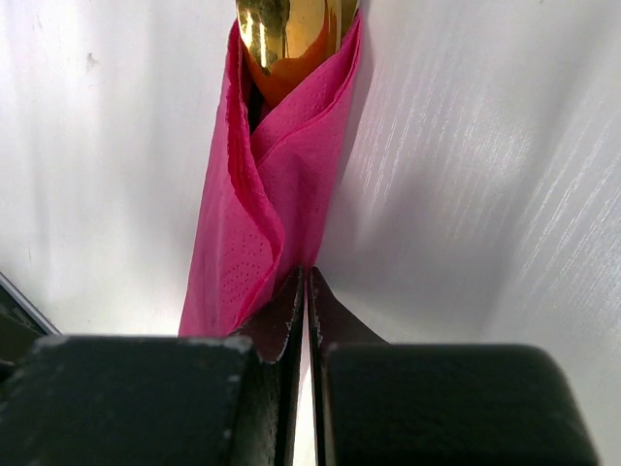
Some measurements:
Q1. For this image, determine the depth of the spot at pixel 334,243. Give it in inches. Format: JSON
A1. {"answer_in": 5.6}

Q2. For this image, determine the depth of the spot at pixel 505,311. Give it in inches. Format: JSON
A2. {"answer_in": 4.5}

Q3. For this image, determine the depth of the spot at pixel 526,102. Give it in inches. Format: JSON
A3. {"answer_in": 3.9}

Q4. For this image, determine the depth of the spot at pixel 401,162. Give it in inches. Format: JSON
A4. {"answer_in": 4.8}

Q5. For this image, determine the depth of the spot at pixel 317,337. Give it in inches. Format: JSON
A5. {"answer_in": 3.2}

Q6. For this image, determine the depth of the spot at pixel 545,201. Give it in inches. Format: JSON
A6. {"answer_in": 4.0}

